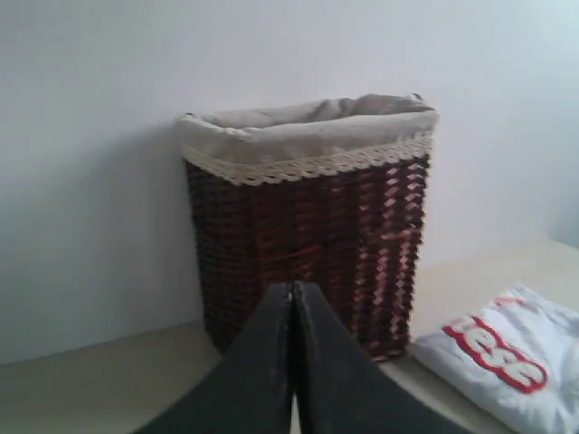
(1) Which object, the spot at 261,112 or the spot at 500,369, has more distance to the camera?
1) the spot at 500,369
2) the spot at 261,112
Solution: 2
(2) Depth of the spot at 330,212 from the viewer?
1) 553 mm
2) 77 mm
3) 149 mm
4) 287 mm
Solution: 1
(3) I'm trying to figure out if the spot at 299,369 or the spot at 358,220 is closer to the camera. Which?
1) the spot at 299,369
2) the spot at 358,220
Solution: 1
(4) Where along the depth axis is the spot at 105,419, counting from the camera?
1) 134 mm
2) 353 mm
3) 218 mm
4) 574 mm
Solution: 4
(5) Roughly how far is the spot at 105,419 from the spot at 358,220 in the actual scene?
1) 275 mm
2) 412 mm
3) 183 mm
Solution: 2
